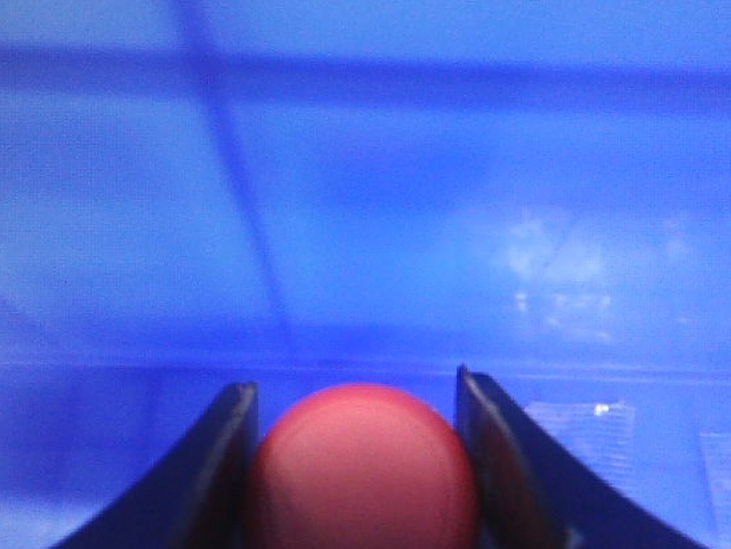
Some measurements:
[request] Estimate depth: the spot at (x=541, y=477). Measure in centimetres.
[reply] ~8.2 centimetres
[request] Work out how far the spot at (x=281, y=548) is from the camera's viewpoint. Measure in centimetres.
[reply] ~9.1 centimetres
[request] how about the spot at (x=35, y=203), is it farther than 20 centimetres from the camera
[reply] no
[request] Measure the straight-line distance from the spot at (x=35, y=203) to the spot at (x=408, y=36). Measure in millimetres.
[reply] ~72 millimetres
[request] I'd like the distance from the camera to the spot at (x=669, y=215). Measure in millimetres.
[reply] ~105 millimetres
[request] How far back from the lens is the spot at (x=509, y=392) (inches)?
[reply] ~7.2 inches
